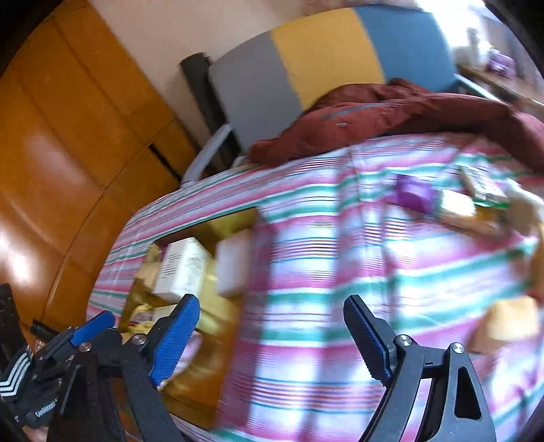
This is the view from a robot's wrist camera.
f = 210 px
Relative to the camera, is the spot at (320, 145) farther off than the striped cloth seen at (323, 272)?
yes

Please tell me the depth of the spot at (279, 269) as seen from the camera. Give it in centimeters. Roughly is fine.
About 26 cm from the camera.

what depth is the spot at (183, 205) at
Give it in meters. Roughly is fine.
It's roughly 0.53 m from the lens.

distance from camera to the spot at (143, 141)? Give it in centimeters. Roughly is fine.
The depth is 96 cm.

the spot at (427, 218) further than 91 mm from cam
yes

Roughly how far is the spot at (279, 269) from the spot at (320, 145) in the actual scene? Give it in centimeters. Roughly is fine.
roughly 24 cm

